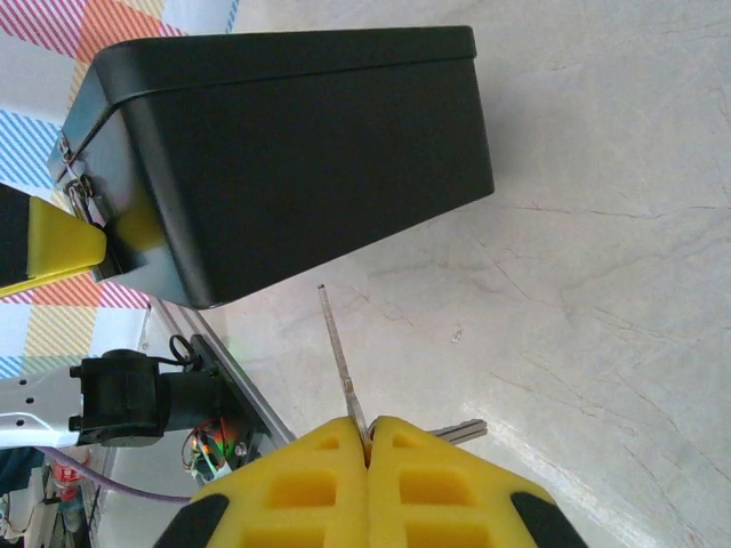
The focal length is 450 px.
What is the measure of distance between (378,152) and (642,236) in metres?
0.13

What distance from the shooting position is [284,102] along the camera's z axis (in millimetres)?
157

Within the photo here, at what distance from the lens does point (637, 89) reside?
219 millimetres

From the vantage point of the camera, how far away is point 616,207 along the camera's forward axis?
0.22 meters

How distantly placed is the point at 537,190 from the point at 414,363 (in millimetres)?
138

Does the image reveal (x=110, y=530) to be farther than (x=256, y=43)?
Yes

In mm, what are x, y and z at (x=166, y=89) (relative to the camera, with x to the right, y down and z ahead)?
(-58, -56, 134)

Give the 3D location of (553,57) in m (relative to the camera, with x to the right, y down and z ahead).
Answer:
(0.111, -0.125, 0.255)

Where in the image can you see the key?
[455, 432]

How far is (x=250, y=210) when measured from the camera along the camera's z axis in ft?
0.50

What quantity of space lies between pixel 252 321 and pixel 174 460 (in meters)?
0.27

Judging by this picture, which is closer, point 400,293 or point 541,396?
point 541,396

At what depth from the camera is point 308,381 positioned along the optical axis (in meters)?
0.40

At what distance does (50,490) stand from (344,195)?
141.6 centimetres

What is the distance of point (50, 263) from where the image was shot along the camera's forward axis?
192mm

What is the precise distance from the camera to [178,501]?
21.64 inches

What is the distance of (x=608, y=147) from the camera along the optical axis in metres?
0.23

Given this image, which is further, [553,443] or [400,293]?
[400,293]
